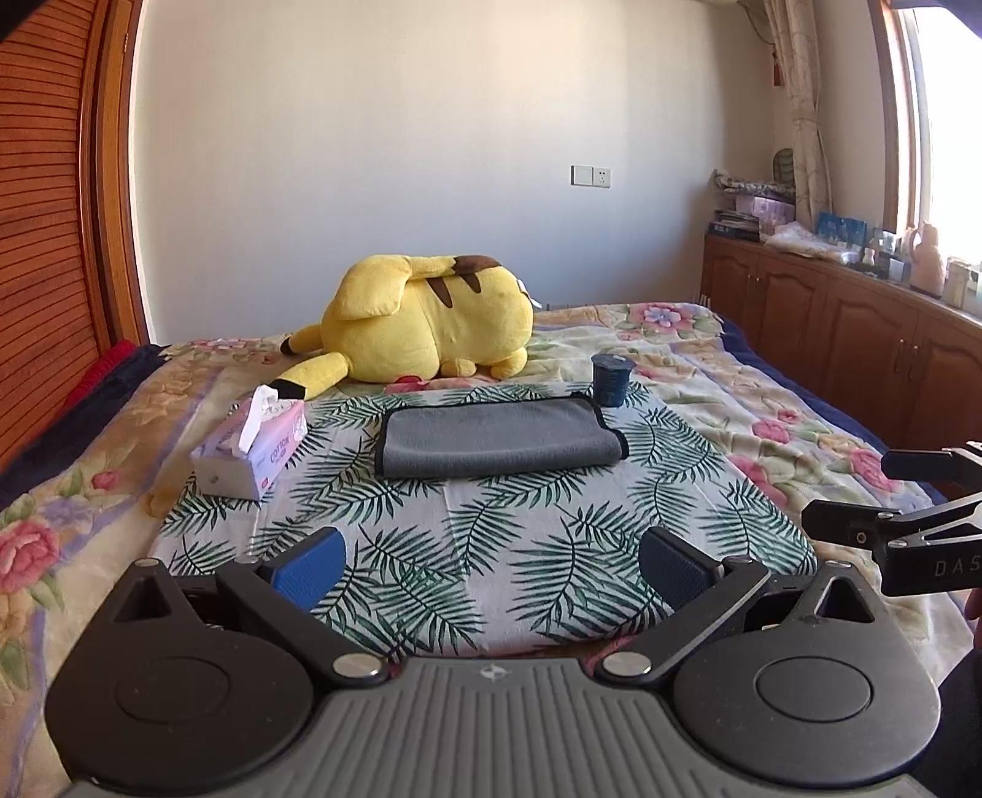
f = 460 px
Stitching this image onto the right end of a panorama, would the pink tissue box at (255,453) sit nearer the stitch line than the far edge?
yes
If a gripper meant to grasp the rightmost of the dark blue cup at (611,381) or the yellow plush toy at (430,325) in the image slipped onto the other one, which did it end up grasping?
the yellow plush toy
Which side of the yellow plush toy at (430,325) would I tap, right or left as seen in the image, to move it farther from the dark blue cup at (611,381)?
right
